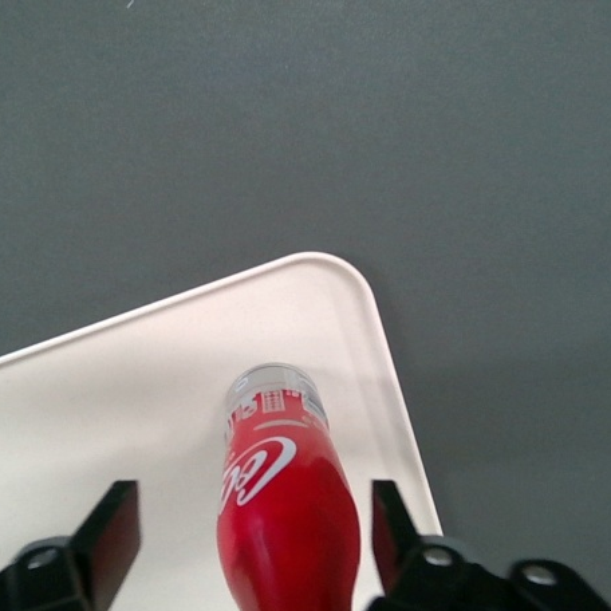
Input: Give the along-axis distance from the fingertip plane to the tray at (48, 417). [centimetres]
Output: around 11.9 cm
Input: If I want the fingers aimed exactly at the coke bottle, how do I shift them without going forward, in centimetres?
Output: 1.1 cm to the right, 0.0 cm down
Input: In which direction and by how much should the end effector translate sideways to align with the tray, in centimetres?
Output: 11.5 cm to the left
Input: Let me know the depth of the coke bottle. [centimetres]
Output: around 13.8 cm
